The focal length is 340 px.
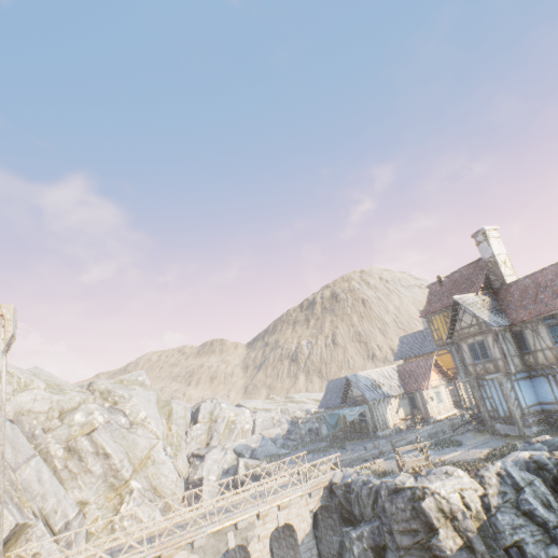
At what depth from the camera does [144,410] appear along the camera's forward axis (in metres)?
37.6

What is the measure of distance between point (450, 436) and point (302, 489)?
12.9m

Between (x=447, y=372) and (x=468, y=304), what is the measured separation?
14.9 meters

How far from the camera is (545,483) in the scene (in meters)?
15.2

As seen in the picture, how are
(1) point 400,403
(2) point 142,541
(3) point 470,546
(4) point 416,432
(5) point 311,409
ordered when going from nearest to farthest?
(3) point 470,546, (2) point 142,541, (4) point 416,432, (1) point 400,403, (5) point 311,409

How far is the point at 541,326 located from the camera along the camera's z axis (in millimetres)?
20712

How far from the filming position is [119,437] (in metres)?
33.0

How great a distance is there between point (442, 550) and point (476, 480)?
350cm

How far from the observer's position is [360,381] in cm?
3602

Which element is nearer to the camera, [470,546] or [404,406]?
[470,546]

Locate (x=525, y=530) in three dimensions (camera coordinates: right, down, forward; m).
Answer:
(10.40, 10.65, 13.63)

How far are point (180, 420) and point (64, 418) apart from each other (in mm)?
13256

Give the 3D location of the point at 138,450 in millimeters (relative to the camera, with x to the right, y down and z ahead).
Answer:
(-13473, 16727, 33375)

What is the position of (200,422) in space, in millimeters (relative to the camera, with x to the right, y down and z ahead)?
(-9263, 17442, 41278)

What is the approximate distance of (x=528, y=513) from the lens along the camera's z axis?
14.1 m

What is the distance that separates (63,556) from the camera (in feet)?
49.5

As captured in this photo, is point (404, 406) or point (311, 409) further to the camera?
point (311, 409)

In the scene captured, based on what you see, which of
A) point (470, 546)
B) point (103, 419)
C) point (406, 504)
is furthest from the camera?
point (103, 419)

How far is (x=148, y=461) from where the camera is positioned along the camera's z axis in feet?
109

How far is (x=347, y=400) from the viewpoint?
37.6 m

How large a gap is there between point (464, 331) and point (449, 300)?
4.07 m

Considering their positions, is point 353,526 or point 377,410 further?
point 377,410

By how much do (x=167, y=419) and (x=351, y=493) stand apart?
27001 mm
